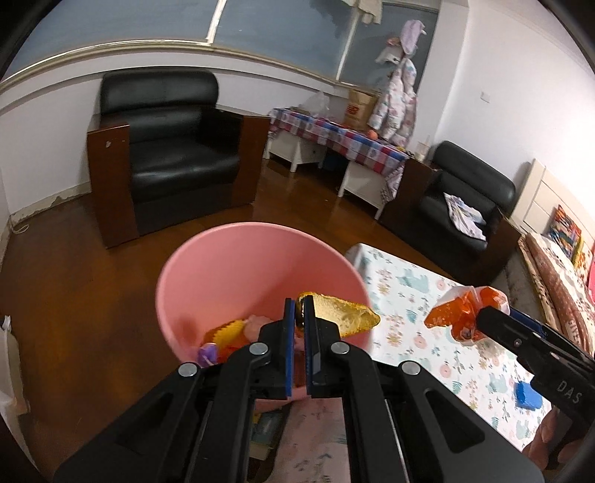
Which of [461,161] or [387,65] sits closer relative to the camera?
[461,161]

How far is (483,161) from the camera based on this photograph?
1.387m

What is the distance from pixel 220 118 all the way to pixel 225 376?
1.302m

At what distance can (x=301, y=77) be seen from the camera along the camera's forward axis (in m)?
1.768

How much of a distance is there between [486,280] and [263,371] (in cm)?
161.5

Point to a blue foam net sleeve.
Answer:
(528, 396)

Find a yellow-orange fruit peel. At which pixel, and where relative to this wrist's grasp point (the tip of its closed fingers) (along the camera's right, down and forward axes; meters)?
(345, 315), offset (0.032, 0.013, 0.016)

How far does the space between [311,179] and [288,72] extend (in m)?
1.055

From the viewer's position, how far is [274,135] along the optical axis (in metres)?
1.984

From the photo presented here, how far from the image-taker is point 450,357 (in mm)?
239

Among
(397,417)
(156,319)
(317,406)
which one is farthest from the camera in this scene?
(156,319)

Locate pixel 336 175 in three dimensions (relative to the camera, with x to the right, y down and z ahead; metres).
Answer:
(0.378, -0.693, 2.203)

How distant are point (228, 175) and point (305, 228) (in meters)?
0.526

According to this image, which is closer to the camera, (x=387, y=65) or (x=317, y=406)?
(x=317, y=406)

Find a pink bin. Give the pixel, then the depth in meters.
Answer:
(238,275), 0.330 meters

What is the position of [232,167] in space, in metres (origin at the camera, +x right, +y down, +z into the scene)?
(-0.326, -0.380, 1.049)

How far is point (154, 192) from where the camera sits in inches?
31.70

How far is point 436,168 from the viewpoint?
1.402 meters

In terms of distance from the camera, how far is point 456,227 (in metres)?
1.150

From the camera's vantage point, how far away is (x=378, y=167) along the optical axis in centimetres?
146.1
